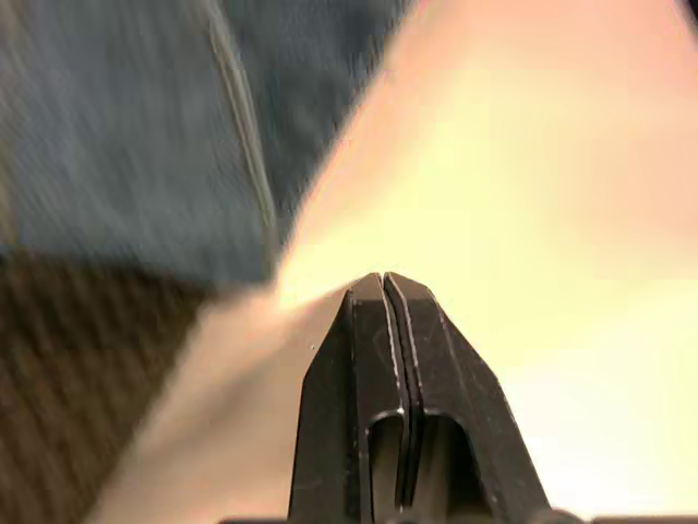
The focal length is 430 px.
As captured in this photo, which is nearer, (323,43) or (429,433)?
(429,433)

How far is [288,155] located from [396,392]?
0.189 ft

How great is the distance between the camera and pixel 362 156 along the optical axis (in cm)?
11.2

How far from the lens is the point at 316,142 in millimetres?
99

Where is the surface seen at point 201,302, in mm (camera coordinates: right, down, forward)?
(-31, 9, 91)

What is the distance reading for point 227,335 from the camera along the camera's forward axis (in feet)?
0.311

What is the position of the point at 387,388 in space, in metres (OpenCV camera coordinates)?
(0.006, 0.018, 0.061)

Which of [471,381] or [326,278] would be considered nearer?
[471,381]

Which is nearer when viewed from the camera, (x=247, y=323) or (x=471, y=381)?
(x=471, y=381)

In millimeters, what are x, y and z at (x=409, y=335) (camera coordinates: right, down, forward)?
(10, 12, 68)

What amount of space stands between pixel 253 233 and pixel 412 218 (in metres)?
0.043

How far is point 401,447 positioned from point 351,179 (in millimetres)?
68

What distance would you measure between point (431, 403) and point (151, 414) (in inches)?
2.46

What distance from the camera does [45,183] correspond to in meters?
0.073

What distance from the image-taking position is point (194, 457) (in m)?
0.092

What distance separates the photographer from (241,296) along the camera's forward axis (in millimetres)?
92

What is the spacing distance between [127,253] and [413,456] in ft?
0.199

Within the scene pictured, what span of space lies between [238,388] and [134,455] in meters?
0.025

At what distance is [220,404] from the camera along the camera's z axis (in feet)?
0.311

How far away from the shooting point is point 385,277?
0.271 feet

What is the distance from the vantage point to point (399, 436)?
62 mm
